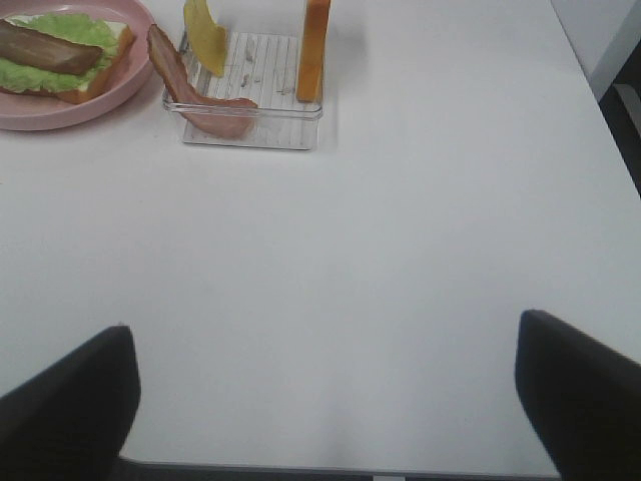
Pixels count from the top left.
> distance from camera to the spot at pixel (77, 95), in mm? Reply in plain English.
The distance between the lens and the spot at pixel (77, 95) is 452 mm.
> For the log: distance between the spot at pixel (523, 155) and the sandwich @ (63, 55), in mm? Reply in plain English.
The direct distance between the spot at pixel (523, 155) and the sandwich @ (63, 55) works out to 431 mm.
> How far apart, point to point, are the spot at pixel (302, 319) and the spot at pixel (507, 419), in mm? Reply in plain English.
The spot at pixel (302, 319) and the spot at pixel (507, 419) are 149 mm apart.
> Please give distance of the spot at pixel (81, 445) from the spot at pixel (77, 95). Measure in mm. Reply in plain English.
The vector from the spot at pixel (81, 445) to the spot at pixel (77, 95) has a length of 426 mm.
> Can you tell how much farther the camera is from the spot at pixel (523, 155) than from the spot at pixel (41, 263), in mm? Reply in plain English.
The difference in camera distance, the spot at pixel (523, 155) minus the spot at pixel (41, 263), is 95 mm.
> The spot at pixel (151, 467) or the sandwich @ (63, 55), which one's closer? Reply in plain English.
Of the two, the sandwich @ (63, 55) and the spot at pixel (151, 467), the one nearest the camera is the spot at pixel (151, 467).
